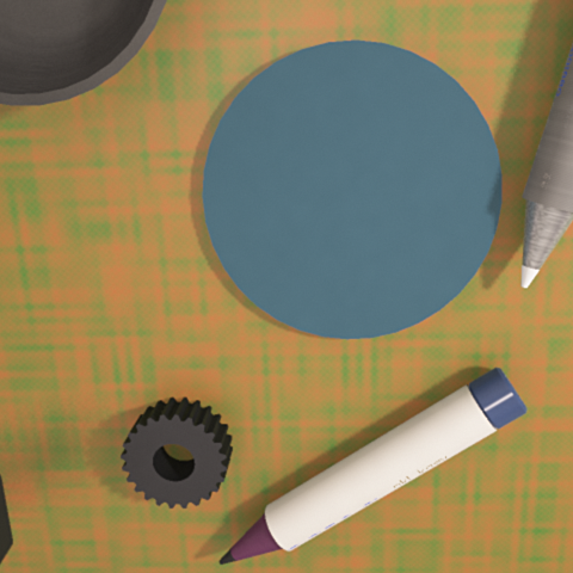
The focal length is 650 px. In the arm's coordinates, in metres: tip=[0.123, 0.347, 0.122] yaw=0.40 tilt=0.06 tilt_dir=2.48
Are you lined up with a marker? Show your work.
Marker: at (383, 466)
Spot straight below the gripper: (326, 309)
Gap right in the picture ~ 0.019 m
Gap up in the picture ~ -0.049 m
Picture right, in the arm's axes = (cos(yaw), sin(yaw)) = (cos(0.40), sin(0.40)) = (0.921, 0.389)
Picture up, in the arm's axes = (-sin(yaw), cos(yaw)) = (-0.389, 0.921)
Move = gap right * picture right + gap up * picture up = 0.019 * (0.921, 0.389) + (-0.049) * (-0.389, 0.921) = (0.037, -0.038) m
Target = tip + move = (0.123, 0.347) + (0.037, -0.038) = (0.160, 0.309) m
Length of the move = sqrt(0.037**2 + (-0.038)**2) = 0.053 m
Lined up (within 0.02 m)? 0.053 >= 0.02, so no
